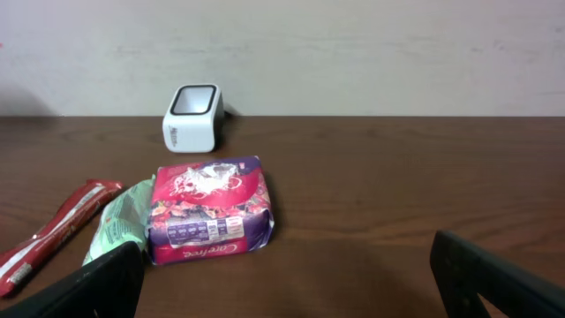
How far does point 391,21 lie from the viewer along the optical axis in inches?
19.50

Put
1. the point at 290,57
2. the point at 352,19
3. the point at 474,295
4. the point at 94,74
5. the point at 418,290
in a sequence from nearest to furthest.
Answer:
1. the point at 474,295
2. the point at 418,290
3. the point at 352,19
4. the point at 290,57
5. the point at 94,74

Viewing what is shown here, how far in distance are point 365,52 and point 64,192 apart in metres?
0.55

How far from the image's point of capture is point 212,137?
1.558 ft

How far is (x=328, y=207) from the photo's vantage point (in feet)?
1.19

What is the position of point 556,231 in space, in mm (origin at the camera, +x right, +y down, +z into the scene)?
(302, 81, 310)

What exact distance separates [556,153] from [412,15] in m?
0.32

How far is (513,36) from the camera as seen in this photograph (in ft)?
1.59

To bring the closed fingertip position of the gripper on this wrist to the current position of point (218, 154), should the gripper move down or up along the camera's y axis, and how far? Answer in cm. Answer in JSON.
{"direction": "up", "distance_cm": 4.1}

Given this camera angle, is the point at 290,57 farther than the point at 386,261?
Yes

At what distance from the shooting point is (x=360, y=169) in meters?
0.43

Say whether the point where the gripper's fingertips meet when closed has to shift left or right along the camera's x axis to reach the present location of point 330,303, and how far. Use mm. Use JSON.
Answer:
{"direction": "right", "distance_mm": 46}

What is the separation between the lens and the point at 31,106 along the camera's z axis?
0.67m

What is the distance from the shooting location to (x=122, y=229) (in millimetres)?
269

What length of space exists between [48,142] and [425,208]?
675mm

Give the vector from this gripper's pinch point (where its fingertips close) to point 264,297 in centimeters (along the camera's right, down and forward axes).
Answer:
(-1.4, 9.4, 16.8)

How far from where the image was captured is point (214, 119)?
18.85 inches

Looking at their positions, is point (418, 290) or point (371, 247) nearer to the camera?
point (418, 290)

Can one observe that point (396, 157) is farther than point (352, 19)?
No

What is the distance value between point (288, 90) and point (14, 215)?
47.2 centimetres

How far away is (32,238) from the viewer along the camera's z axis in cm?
31.6

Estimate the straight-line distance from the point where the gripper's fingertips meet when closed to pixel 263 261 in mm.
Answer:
216

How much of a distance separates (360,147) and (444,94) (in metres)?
0.22

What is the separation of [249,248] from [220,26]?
1.365ft

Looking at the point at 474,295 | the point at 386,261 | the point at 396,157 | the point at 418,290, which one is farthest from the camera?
the point at 396,157

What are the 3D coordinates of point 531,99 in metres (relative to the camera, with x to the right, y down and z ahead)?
(0.475, -0.110, 0.536)

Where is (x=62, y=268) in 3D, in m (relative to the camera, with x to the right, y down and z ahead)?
(-0.232, 0.117, 0.302)
